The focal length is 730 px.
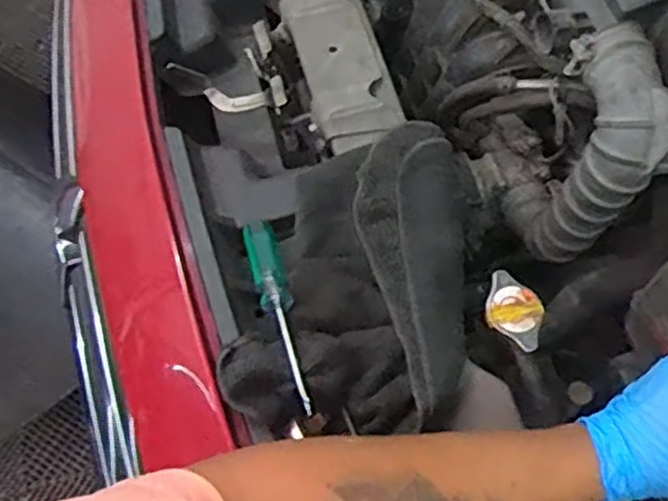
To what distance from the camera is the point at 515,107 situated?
0.74 meters

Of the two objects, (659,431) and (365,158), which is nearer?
(659,431)

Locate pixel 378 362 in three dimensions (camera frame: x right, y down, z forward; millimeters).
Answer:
(32, 80, 521)

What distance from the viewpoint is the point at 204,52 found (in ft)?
2.33

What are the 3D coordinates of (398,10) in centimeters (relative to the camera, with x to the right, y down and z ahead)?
(7.6, -28.0, 85.5)

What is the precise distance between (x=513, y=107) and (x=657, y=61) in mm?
177

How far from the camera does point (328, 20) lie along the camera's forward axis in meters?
0.69

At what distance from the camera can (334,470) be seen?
391 millimetres

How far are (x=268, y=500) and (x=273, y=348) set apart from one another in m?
0.16

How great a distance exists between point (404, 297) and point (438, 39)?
39.0 cm

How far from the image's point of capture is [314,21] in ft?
2.27

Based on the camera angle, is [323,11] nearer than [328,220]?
No

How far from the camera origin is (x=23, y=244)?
1.60 metres

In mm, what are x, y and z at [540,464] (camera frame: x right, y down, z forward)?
(122, 126, 427)

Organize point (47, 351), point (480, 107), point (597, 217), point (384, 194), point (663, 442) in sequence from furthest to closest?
point (47, 351)
point (480, 107)
point (597, 217)
point (384, 194)
point (663, 442)

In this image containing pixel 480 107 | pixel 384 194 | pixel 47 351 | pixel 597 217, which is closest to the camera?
pixel 384 194

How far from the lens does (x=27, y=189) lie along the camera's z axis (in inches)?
64.02

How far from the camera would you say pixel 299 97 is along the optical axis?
0.71 meters

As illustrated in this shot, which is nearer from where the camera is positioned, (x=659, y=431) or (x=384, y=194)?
(x=659, y=431)

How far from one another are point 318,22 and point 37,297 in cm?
107.3

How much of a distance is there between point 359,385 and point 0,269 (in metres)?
1.27

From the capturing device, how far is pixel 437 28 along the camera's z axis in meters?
0.80

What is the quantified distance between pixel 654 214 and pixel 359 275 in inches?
16.25
